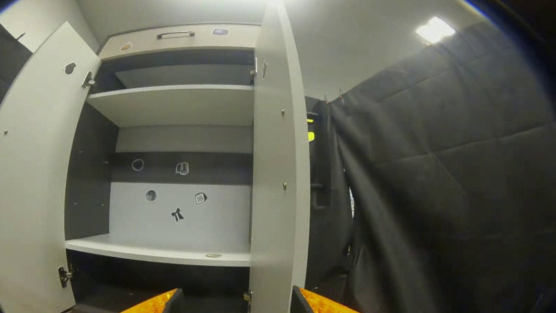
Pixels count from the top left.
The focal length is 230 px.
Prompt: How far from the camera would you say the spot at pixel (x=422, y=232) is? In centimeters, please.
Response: It's 74.4 cm away.

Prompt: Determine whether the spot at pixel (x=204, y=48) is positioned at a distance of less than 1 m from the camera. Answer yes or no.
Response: yes

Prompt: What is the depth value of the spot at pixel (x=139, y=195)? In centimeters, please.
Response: Somewhere near 62.1 cm.

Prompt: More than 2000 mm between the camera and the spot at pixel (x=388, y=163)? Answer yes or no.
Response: no

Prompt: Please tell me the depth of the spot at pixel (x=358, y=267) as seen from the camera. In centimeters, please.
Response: I'd estimate 101.9 cm.

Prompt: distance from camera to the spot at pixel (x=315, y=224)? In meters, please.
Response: Estimated at 1.165 m.

